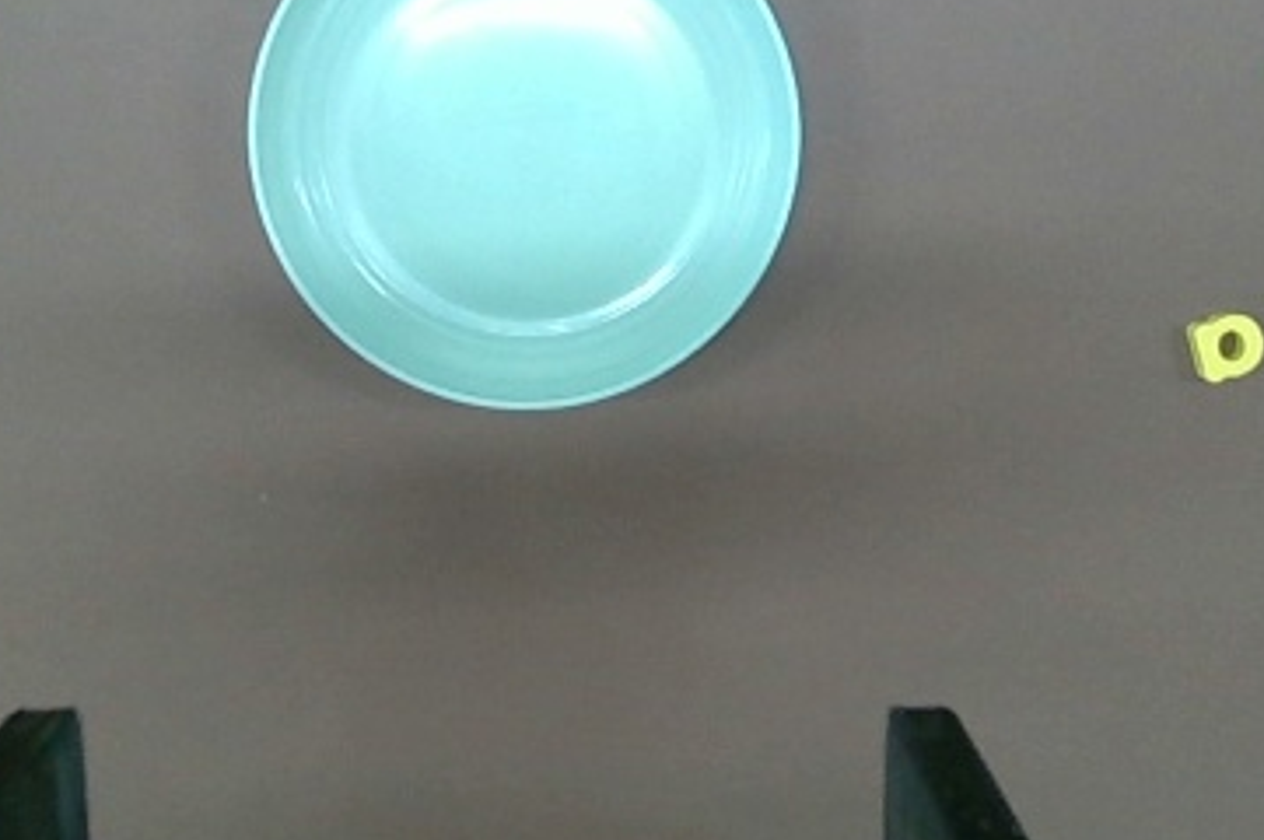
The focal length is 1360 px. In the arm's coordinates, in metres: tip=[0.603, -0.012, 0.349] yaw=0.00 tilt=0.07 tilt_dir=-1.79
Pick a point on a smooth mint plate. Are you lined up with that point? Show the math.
Smooth mint plate: pixel (530, 89)
Where the gripper would land: (561, 245)
Error right in the image ≈ -0.010 m
Error up in the image ≈ 0.058 m
Image right, in the arm's axes = (cos(yaw), sin(yaw)) = (cos(0.00), sin(0.00)) = (1.000, 0.000)
Image up, in the arm's axes = (-sin(yaw), cos(yaw)) = (0.000, 1.000)
Move = error right × image right + error up × image up = -0.010 × (1.000, 0.000) + 0.058 × (0.000, 1.000) = (-0.010, 0.058) m
New position = tip + move = (0.603, -0.012) + (-0.010, 0.058) = (0.593, 0.046) m
Length of the move = √((-0.010)² + 0.058²) = 0.059 m
Lined up (within 0.02 m)? 0.059 ≥ 0.02, so no
